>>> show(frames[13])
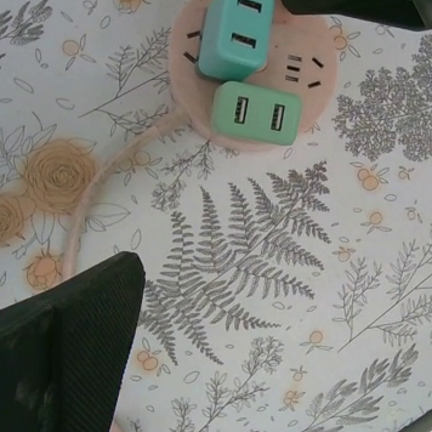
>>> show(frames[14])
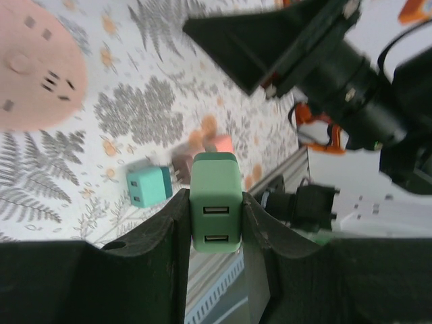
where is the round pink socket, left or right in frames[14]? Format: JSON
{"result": "left"}
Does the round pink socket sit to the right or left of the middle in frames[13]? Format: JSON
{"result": "right"}
